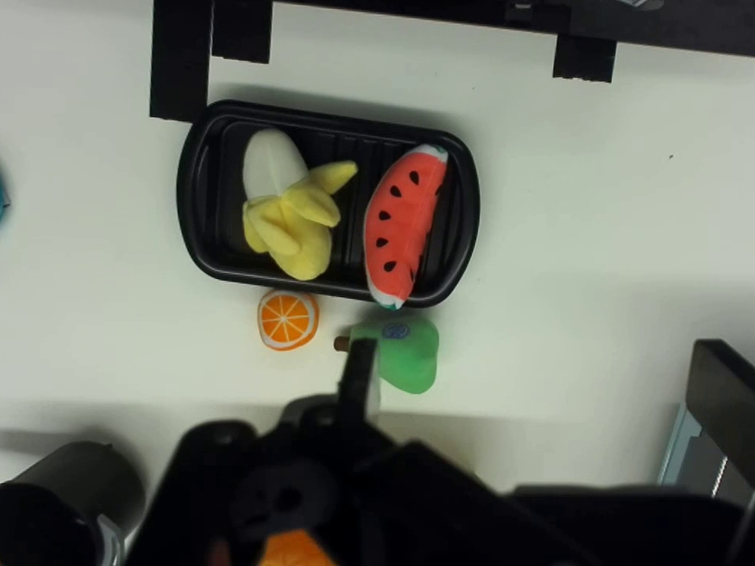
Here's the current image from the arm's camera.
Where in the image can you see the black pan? (348, 244)
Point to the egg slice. no egg slice in view
